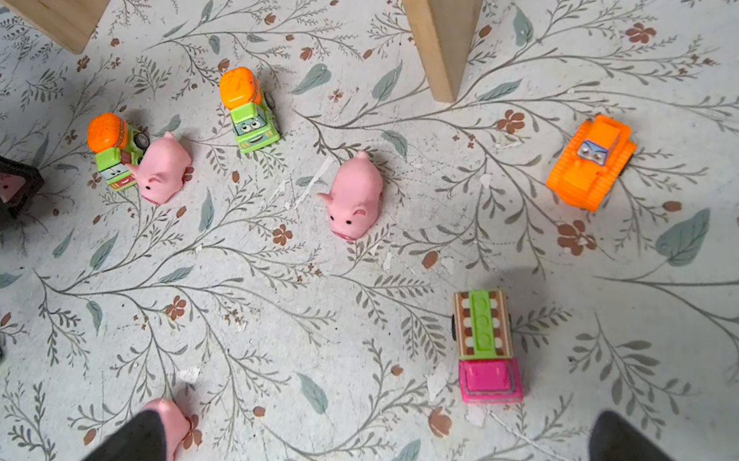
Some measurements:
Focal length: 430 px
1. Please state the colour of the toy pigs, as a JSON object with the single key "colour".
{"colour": "pink"}
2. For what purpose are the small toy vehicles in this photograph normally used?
Children's play
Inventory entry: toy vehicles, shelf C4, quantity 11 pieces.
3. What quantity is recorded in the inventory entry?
11 pieces
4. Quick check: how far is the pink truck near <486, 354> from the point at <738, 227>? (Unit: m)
roughly 0.139 m
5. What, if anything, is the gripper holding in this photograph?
The gripper is not holding anything.
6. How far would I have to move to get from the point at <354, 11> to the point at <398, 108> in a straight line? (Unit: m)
Around 0.095 m.
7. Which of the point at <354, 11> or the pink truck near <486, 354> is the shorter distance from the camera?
The pink truck near <486, 354> is closer to the camera.
